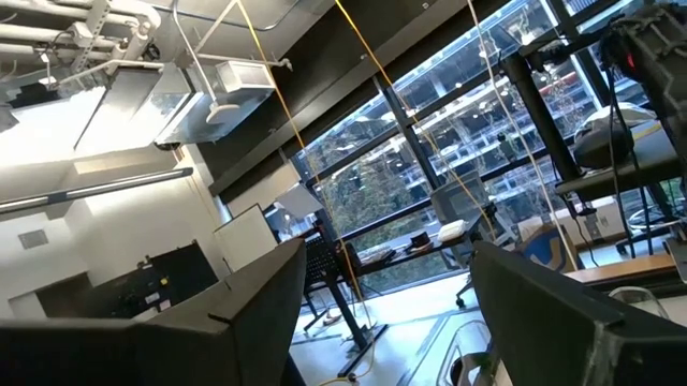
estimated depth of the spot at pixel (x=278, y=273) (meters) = 0.08
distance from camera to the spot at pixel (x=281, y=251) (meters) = 0.09
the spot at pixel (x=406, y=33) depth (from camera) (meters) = 2.90
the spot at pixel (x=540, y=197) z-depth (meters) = 2.83
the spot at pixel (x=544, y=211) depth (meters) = 2.84
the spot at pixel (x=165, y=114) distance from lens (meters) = 3.04
